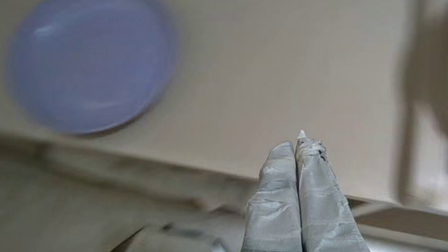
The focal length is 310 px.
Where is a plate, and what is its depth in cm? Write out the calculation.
Position in the image: (91, 60)
Opposite edges: (7, 62), (176, 62)
Span in pixels = 176 - 7 = 169 px
Physical span ~ 19.1 cm
Distance from the camera = focal length * physical span / span in pixels = 310 * 19.1 / 169 = 35.0 cm
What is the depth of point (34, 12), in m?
0.353
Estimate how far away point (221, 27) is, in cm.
35.0
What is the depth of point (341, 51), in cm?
34.0
